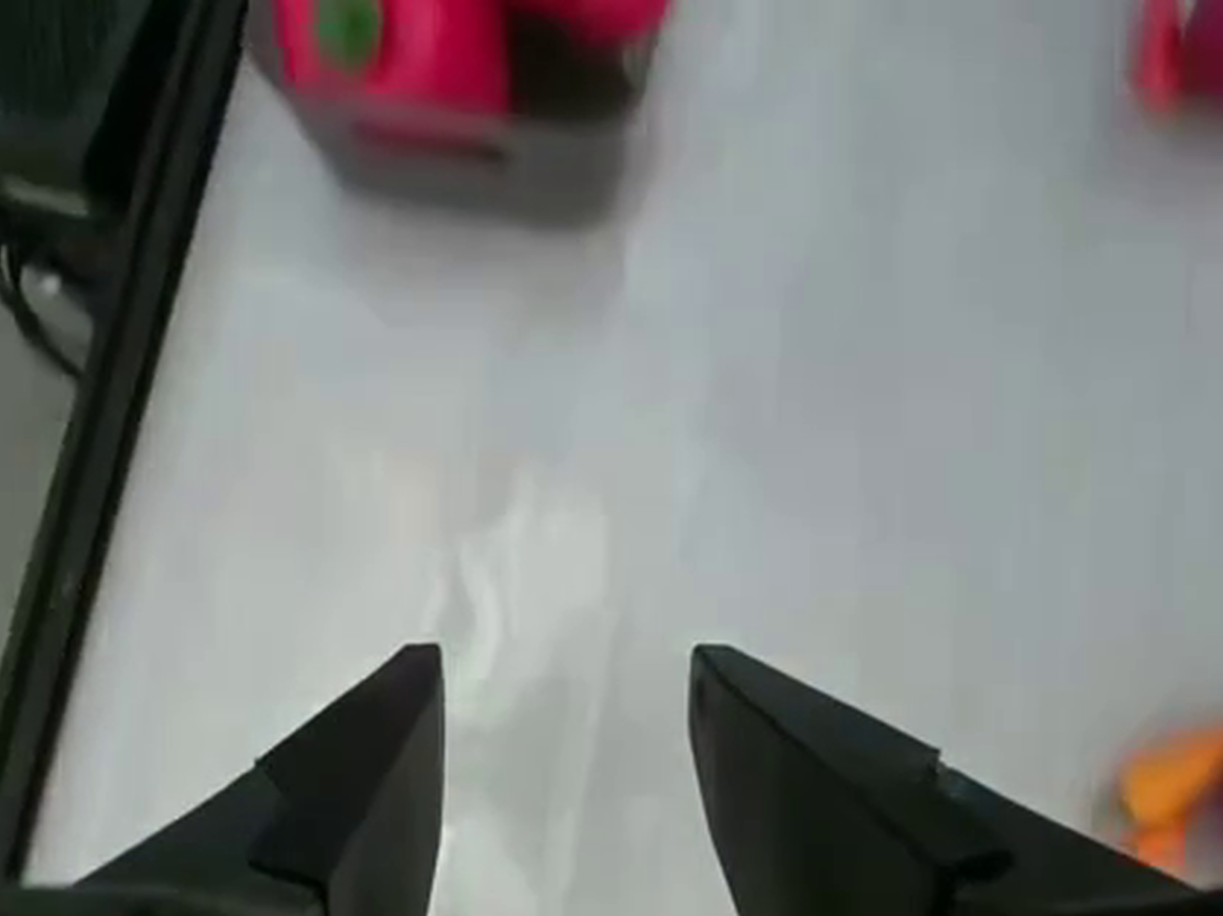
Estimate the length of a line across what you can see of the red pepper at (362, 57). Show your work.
Real size ~ 7.5 cm
Edges: (285, 57), (504, 57)
Size in the image = 504 - 285 = 219 px
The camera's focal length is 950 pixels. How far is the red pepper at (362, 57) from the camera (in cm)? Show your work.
Distance from the camera = focal length * real size / size in the image = 950 * 7.5 / 219 = 32.5 cm
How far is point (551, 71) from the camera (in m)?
0.326
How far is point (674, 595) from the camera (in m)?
0.346
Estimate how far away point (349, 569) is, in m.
0.358
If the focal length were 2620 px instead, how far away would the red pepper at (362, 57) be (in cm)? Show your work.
Distance from the camera = focal length * real size / size in the image = 2620 * 7.5 / 219 = 89.7 cm
